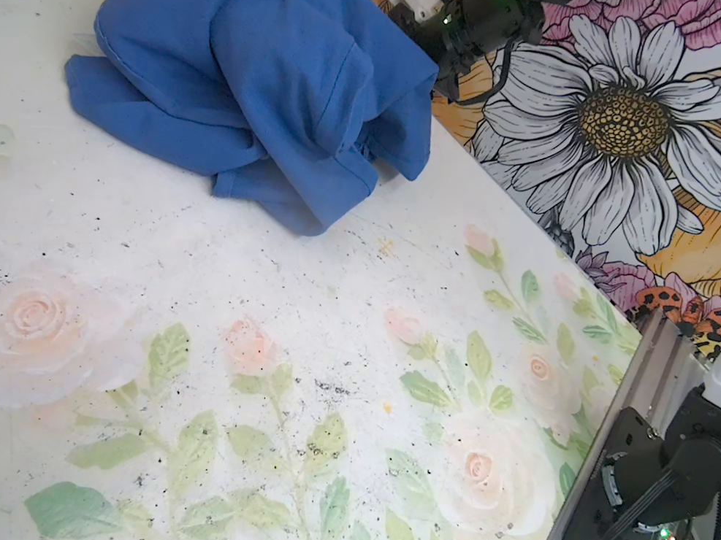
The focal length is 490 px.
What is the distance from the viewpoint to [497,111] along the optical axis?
0.761 metres

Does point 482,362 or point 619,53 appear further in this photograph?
point 619,53

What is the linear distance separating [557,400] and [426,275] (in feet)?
0.610

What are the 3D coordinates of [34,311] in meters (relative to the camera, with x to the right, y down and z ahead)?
(-0.230, 0.028, 0.332)

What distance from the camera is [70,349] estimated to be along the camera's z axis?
0.329m

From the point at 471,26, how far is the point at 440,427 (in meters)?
0.346

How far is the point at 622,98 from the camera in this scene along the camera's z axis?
26.11 inches

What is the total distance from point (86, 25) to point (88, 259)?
275mm

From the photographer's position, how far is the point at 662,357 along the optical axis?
653mm

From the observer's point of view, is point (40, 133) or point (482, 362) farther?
point (482, 362)

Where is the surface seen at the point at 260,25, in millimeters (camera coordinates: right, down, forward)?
(-87, -191, 433)

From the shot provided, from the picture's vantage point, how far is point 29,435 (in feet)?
0.948

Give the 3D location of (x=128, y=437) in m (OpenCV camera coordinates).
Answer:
(-0.157, 0.106, 0.314)

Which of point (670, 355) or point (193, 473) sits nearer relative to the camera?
point (193, 473)

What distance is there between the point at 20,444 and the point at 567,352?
53.4 centimetres

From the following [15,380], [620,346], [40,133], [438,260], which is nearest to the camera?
[15,380]

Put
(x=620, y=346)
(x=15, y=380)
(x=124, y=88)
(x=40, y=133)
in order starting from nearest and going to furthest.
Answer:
1. (x=15, y=380)
2. (x=40, y=133)
3. (x=124, y=88)
4. (x=620, y=346)

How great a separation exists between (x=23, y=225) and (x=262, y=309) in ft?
0.626

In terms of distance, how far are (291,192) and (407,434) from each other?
0.805ft

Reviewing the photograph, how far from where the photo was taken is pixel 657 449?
0.448 meters

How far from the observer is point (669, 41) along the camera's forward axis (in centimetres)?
61.7

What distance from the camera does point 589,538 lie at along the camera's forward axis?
17.07 inches

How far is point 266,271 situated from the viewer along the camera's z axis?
44.4 cm
